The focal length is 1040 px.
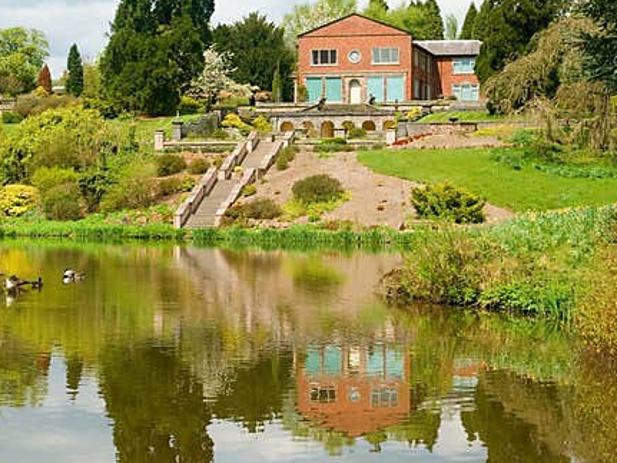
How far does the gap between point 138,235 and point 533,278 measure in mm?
22707

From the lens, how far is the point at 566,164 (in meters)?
42.7

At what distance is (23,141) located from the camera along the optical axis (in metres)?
48.4

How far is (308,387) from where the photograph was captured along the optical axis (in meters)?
11.9

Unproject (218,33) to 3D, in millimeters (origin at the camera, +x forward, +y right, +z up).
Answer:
(75883, -6567, 14339)

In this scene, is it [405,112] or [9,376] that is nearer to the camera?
[9,376]

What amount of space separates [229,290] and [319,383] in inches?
396

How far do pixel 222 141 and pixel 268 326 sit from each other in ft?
111

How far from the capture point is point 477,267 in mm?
18905

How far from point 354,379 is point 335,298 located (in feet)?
26.9

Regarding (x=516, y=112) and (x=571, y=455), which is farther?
(x=516, y=112)

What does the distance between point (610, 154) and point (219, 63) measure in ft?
98.7

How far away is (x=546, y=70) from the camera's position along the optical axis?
144 ft

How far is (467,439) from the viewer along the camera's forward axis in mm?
9497

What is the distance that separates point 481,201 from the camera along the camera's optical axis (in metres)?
37.4

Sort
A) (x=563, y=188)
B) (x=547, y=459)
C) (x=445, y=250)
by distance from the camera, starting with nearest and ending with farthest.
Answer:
(x=547, y=459) < (x=445, y=250) < (x=563, y=188)

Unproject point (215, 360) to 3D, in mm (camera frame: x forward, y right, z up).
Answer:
(13537, -1216, -1684)

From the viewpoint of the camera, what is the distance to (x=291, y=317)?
17.7 m

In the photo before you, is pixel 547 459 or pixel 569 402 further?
pixel 569 402

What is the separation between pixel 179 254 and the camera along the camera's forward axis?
32.0m

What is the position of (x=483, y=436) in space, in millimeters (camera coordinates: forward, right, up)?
(9628, 1609, -1889)

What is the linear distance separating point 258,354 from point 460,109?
48.8 meters

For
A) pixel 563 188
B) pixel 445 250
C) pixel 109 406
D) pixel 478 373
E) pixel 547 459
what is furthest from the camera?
pixel 563 188
